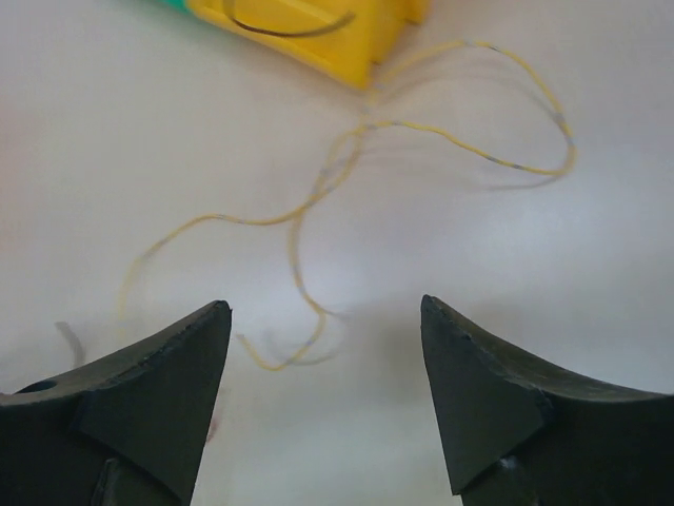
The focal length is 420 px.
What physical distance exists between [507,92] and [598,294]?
109mm

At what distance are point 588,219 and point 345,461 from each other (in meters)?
0.170

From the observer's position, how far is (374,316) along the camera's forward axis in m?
0.220

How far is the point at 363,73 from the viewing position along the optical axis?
197 millimetres

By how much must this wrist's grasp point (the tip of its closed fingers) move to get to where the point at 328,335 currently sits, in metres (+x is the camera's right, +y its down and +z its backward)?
(-0.001, 0.024, -0.077)

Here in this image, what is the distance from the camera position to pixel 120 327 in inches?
10.54

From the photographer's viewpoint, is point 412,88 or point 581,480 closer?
point 581,480

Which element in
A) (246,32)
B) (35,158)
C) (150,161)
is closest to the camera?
(246,32)

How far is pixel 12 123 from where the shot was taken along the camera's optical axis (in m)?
0.317

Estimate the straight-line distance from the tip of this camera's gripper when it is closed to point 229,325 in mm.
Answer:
35

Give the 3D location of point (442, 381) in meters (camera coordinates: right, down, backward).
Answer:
(0.030, 0.036, -0.121)

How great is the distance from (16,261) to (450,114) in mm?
317

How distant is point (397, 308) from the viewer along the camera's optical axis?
0.217m

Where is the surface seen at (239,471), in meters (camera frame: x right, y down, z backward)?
(-0.056, 0.122, -0.234)

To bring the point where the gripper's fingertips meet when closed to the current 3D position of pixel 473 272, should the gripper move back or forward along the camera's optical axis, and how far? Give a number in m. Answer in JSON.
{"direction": "forward", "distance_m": 0.059}

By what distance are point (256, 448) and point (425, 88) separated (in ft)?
0.721

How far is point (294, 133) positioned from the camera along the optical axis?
24.5 cm

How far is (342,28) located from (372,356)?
160 mm

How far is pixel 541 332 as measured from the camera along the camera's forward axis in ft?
0.642

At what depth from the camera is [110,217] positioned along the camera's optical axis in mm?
279

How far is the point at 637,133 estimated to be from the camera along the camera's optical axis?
0.630 feet

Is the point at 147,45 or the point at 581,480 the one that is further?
the point at 147,45

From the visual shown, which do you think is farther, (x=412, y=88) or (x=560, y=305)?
(x=412, y=88)

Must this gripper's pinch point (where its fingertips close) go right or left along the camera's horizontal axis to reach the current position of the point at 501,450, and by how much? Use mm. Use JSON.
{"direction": "right", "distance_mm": 36}

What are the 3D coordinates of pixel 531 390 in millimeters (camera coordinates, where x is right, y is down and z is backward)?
(32, 22, -69)

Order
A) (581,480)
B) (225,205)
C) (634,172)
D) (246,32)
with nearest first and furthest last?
(581,480)
(634,172)
(246,32)
(225,205)
